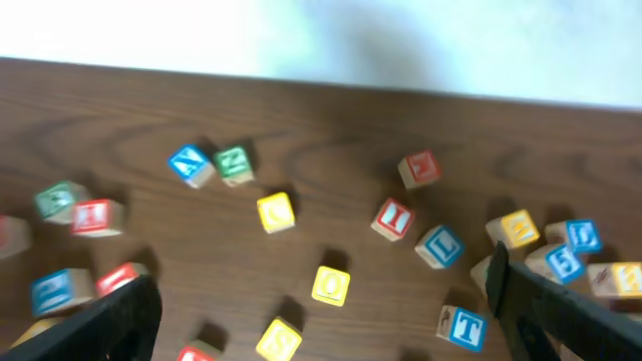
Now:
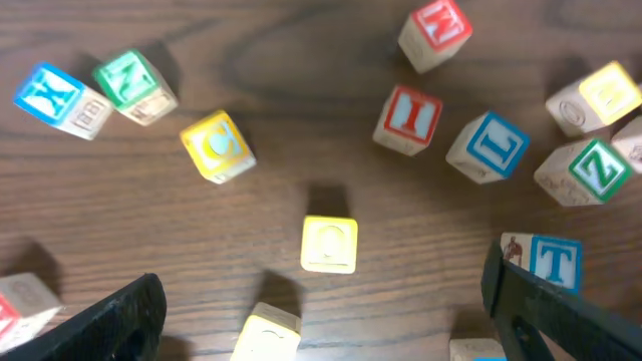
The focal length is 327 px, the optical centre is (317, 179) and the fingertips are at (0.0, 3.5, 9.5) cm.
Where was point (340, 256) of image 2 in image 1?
[336, 294]
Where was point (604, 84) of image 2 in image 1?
[516, 221]
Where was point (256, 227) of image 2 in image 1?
[286, 266]
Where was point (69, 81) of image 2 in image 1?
[201, 157]
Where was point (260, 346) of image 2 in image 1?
[275, 344]
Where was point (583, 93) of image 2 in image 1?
[503, 224]
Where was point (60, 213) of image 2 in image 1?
[169, 231]
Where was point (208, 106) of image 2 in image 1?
[272, 184]
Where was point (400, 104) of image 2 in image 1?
[389, 209]
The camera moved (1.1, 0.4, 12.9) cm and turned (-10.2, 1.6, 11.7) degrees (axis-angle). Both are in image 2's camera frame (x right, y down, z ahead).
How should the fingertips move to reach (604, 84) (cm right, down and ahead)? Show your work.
Match in image 1: (516, 221)
Lens distortion: small
Without the rotation = (516, 221) rotated by (10.2, -1.6, -11.7) degrees = (503, 123)
Shift in x = 503 - 604 = -101 px
Pixels from centre = 503 - 317 = 186 px
Depth = (focal length × move right - pixels from centre × move ahead) / shift = (327 × 1.1 - 186 × 12.9) / (-101) = (359.7 - 2399.4) / (-101) = -2039.7 / (-101) = 20.2 cm
Right of the camera ≈ 18.0 cm
Down from the camera ≈ -5.9 cm
Offset = (right, down, depth) - fingertips = (18.0, -5.9, 20.2) - (0.0, 3.5, 9.5) = (18.0, -9.4, 10.7) cm
Between the fingers? no
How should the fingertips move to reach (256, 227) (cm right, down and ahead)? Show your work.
Match in image 1: (286, 266)
Lens distortion: small
Without the rotation = (286, 266) rotated by (10.2, -1.6, -11.7) degrees = (290, 212)
Shift in x = 290 - 256 = 34 px
Pixels from centre = 290 - 317 = -27 px
Depth = (focal length × move right - pixels from centre × move ahead) / shift = (327 × 1.1 - (-27) × 12.9) / 34 = (359.7 - (-348.3)) / 34 = 708 / 34 = 20.8 cm
Right of the camera = (x - centre x) × depth / focal length = (256 - 317) × 20.8 / 327 = -3.9 cm
Down from the camera = (y - centre y) × depth / focal length = (227 - 179) × 20.8 / 327 = 3.1 cm
Offset = (right, down, depth) - fingertips = (-3.9, 3.1, 20.8) - (0.0, 3.5, 9.5) = (-3.9, -0.4, 11.3) cm
Between the fingers? no
